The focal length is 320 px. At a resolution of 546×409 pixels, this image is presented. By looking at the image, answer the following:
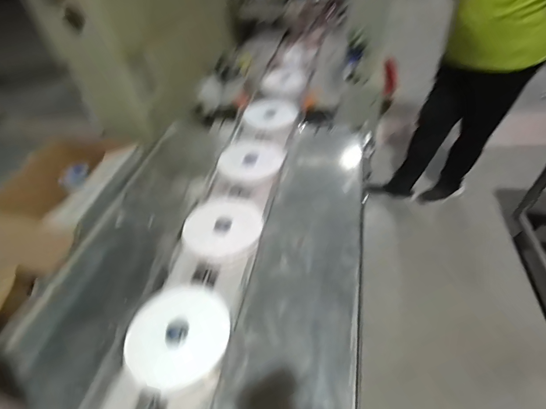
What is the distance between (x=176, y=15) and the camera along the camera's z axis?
1.41 metres

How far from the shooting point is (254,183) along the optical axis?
805 millimetres

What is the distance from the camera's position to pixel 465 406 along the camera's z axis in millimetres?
1269

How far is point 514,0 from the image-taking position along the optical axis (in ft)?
3.60

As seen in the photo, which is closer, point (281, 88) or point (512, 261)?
point (281, 88)

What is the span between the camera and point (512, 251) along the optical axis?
5.024 ft

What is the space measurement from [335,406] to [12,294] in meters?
0.83

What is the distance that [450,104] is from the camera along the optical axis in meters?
1.47

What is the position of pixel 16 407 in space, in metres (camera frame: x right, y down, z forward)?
(-0.369, 0.292, 0.444)

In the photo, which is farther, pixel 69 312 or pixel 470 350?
pixel 470 350

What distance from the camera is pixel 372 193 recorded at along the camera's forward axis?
172.9 cm

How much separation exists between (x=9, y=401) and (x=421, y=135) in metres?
1.75

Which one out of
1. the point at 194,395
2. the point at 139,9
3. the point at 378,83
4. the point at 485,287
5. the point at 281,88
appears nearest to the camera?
the point at 194,395

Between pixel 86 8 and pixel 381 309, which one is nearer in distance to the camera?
pixel 86 8

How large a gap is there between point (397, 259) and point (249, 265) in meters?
1.14

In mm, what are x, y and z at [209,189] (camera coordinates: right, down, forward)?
(-165, -39, 812)

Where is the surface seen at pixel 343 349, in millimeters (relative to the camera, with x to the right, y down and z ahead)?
(115, 239, 525)

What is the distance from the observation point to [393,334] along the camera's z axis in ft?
4.86

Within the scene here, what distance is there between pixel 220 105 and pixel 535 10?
109.5 cm

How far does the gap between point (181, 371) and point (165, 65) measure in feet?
4.55

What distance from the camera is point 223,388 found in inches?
19.13

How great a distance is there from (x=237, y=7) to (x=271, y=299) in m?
1.44

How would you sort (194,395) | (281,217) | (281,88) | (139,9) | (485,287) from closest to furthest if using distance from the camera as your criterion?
(194,395) → (281,217) → (281,88) → (139,9) → (485,287)
